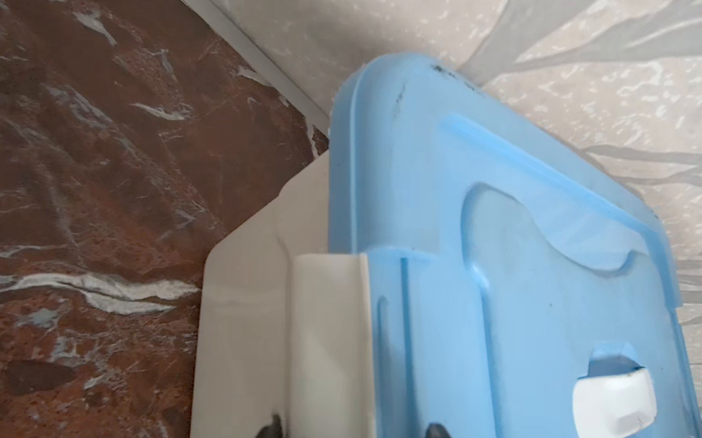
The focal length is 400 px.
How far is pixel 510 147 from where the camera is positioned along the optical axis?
165mm

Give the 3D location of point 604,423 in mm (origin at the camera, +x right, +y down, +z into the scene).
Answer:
(111, 84, 173)

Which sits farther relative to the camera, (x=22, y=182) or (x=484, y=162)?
(x=22, y=182)

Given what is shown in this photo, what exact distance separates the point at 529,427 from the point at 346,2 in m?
0.29

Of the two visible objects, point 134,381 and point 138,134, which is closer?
point 134,381

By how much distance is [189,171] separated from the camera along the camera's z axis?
26.3 centimetres

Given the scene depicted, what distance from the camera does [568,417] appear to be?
0.15 meters

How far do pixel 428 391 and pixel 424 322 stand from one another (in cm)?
1.7

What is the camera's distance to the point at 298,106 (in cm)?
34.4

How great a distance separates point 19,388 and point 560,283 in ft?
0.82

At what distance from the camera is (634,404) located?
19.6 centimetres

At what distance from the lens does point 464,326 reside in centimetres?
12.4

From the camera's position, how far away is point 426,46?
315mm

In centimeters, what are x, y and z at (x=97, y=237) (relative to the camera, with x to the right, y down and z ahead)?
(-13.9, 1.0, 21.9)

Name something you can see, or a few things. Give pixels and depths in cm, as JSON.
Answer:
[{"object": "white latch", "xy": [326, 359], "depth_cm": 9.1}]

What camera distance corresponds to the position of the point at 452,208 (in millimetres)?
133

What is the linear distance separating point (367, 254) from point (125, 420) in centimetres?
18.4

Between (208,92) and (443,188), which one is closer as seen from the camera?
(443,188)
